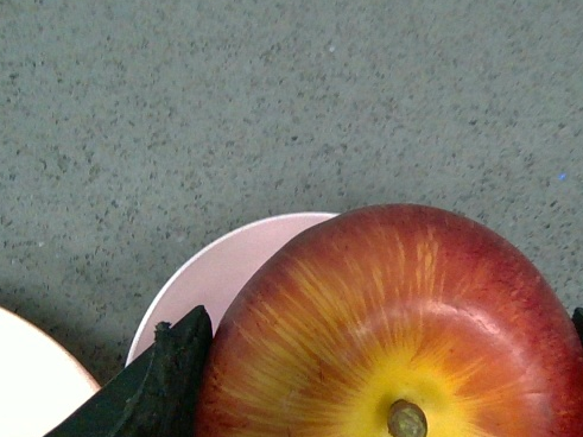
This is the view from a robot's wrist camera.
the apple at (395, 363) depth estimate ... 7.4 centimetres
